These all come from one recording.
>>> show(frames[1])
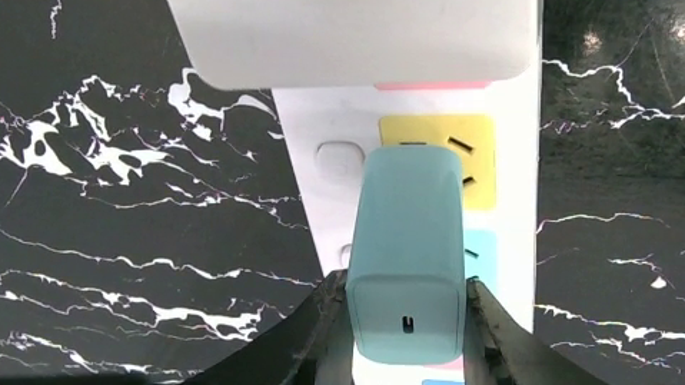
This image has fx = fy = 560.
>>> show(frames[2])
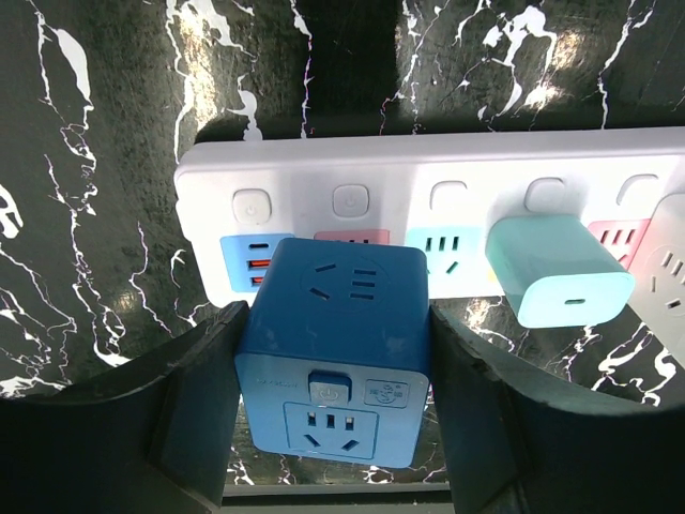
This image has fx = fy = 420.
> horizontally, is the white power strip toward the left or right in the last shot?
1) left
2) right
2
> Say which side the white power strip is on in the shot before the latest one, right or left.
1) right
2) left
1
